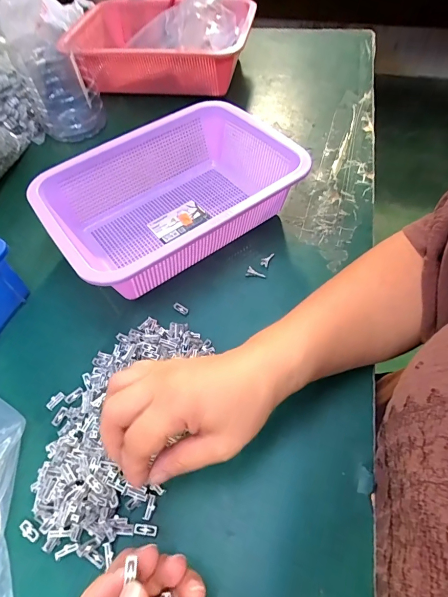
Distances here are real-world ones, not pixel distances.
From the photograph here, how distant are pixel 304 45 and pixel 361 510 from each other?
2.502 ft

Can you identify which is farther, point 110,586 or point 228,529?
point 228,529

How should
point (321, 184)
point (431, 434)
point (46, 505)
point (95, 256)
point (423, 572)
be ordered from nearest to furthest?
point (423, 572) → point (431, 434) → point (46, 505) → point (95, 256) → point (321, 184)

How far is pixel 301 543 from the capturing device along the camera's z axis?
0.829 feet

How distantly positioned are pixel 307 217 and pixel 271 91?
0.30 metres

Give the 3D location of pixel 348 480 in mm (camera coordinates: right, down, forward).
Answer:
(93, 136, 272)

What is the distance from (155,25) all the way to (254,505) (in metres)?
0.71

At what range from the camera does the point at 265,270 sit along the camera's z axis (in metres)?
0.39

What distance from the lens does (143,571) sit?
0.21 meters

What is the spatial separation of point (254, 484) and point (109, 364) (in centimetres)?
15.4

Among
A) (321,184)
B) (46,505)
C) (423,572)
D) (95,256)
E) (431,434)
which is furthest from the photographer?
(321,184)

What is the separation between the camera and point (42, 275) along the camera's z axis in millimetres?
415

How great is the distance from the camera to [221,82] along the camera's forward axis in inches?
22.23

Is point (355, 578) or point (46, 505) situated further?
point (46, 505)

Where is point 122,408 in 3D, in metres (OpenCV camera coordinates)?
(-0.064, 0.069, 0.229)

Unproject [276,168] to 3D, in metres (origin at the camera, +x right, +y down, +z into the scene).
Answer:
(0.060, -0.151, 0.422)

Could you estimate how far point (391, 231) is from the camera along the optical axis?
1497 mm

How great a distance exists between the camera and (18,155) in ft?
1.73

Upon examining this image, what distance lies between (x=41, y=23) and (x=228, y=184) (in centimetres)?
45.6

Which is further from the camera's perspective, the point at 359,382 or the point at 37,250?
the point at 37,250

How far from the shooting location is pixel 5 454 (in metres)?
0.29

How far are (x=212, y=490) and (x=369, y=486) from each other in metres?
0.12

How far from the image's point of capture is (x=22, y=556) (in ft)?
0.85
